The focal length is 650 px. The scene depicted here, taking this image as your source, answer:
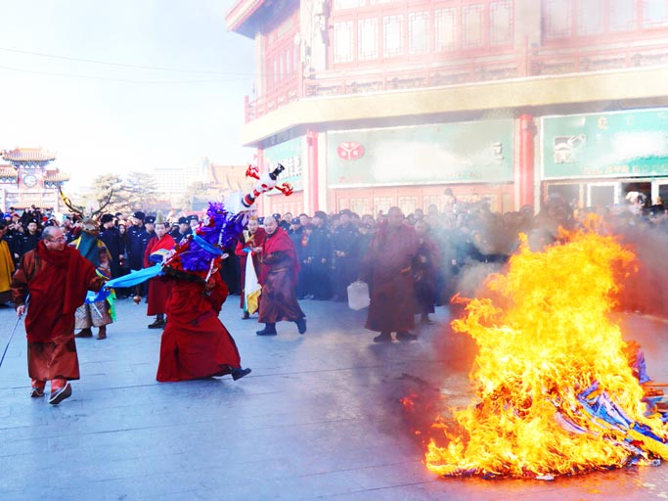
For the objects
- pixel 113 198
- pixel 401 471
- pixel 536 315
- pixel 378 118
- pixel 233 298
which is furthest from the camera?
pixel 113 198

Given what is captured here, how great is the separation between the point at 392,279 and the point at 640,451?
4.35m

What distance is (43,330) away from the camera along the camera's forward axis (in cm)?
564

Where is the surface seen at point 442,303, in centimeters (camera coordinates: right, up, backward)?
(188, -92, -1134)

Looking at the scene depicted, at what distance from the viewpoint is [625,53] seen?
569 inches

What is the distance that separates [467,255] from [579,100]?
7076 millimetres

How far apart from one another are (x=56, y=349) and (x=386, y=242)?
4042 millimetres

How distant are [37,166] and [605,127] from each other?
41.8 m

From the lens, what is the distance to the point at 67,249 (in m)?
5.76

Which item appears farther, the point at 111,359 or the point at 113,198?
the point at 113,198

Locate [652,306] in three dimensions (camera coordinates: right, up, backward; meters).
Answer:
(4.82, -0.85, -9.89)

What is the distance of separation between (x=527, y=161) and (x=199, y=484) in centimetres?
1390

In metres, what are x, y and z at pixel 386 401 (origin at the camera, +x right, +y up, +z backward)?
(0.43, -1.23, -5.35)

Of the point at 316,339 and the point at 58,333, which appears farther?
the point at 316,339

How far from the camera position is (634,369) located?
181 inches

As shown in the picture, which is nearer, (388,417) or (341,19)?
(388,417)

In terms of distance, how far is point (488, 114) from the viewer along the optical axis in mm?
16189

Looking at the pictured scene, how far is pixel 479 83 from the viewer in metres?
15.7

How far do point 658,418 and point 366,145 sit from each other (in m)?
14.0

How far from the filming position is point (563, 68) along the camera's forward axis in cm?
1520

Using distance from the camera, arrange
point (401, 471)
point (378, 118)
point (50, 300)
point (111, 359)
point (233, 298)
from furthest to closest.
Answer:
point (378, 118) > point (233, 298) > point (111, 359) > point (50, 300) > point (401, 471)

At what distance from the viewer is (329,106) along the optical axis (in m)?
17.3

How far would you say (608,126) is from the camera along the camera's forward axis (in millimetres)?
15335
